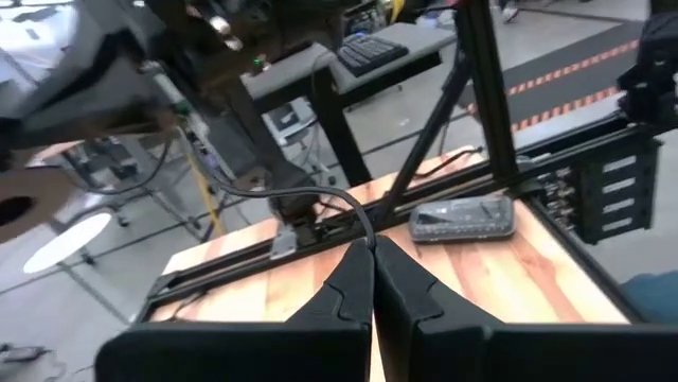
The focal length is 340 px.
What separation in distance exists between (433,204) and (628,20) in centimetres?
310.9

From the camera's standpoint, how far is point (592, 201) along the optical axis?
0.58m

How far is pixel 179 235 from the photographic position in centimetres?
271.8

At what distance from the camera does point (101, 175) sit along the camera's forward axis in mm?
3117

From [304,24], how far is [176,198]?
2799 millimetres

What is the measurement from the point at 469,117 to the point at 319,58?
1.78 m

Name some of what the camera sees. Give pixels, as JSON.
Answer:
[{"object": "cord", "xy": [366, 220]}]

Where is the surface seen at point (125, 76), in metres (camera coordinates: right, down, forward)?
(-0.113, -0.061, 0.178)

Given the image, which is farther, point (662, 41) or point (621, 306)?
point (662, 41)

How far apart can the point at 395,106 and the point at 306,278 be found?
2.62 metres

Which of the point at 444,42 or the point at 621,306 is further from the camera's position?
the point at 444,42

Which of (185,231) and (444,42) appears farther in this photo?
(185,231)

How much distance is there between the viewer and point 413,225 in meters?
0.56

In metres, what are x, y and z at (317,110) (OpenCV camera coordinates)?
(-0.067, -0.228, 0.943)

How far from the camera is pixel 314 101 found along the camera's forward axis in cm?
92.4

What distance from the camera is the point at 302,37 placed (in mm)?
228

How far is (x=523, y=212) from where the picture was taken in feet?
1.72

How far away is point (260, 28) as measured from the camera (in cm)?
19.0
